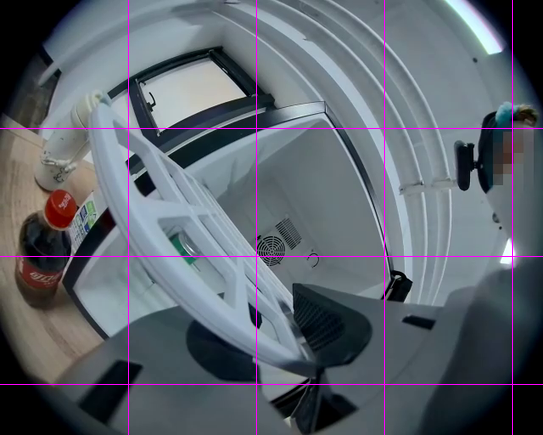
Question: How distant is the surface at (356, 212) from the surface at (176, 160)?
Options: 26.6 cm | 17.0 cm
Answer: 26.6 cm

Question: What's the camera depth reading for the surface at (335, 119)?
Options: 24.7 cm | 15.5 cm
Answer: 15.5 cm

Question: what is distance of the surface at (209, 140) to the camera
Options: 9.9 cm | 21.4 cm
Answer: 9.9 cm

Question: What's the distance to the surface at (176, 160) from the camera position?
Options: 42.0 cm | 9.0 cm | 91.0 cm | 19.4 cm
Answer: 9.0 cm

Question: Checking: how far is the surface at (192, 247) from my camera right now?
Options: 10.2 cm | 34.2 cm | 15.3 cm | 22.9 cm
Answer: 22.9 cm

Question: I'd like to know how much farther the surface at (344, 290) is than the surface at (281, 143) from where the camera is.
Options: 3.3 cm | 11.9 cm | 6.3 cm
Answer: 11.9 cm

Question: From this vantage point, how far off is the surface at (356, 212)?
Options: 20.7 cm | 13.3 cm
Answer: 20.7 cm

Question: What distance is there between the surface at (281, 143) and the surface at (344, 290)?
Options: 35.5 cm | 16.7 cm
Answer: 35.5 cm

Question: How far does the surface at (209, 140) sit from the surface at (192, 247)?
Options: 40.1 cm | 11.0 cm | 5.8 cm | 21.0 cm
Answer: 21.0 cm

